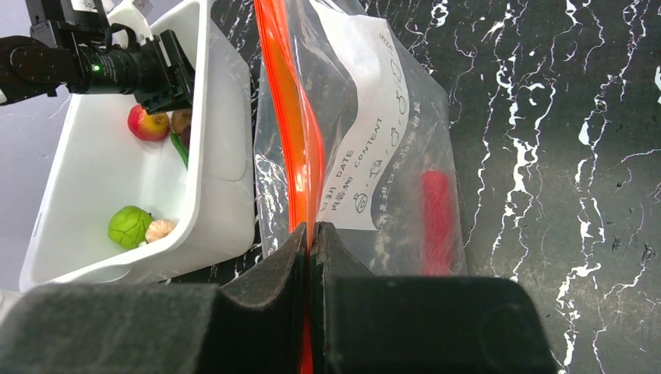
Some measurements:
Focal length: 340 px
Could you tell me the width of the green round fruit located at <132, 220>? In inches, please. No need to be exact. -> Around 2 in.
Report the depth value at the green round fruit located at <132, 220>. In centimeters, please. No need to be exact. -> Around 53 cm.
